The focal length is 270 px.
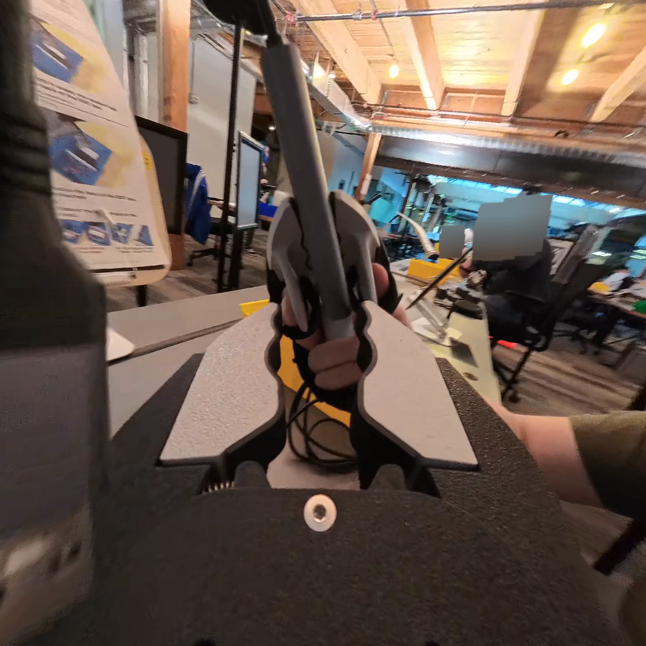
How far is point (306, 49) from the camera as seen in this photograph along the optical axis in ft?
14.662

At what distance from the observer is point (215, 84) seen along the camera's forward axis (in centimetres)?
449.3

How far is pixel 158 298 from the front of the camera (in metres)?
2.266

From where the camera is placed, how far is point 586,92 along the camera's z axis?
4.107m

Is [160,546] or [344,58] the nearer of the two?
[160,546]

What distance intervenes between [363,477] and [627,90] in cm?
558.1

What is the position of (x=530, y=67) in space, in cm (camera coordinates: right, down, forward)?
(291.9, -360.1, 381.4)

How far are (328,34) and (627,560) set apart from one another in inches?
224.37

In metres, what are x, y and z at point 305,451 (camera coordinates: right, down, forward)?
(-0.023, 0.167, 0.354)

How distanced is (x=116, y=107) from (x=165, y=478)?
536mm

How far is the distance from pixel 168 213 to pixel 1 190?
1.036 m

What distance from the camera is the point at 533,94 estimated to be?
14.539 feet

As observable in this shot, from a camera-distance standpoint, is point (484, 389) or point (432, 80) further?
point (432, 80)

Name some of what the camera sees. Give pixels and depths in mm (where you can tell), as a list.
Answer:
- thin black cable (307, 437)
- grey table (157, 321): 563 mm
- yellow bin (251, 307)
- poster board (94, 175): 360 mm

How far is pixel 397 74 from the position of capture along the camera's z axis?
4.717m

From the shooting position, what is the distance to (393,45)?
415.6 centimetres

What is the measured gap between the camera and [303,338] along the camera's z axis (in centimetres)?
18.2

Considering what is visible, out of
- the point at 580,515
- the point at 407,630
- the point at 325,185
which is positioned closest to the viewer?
the point at 407,630
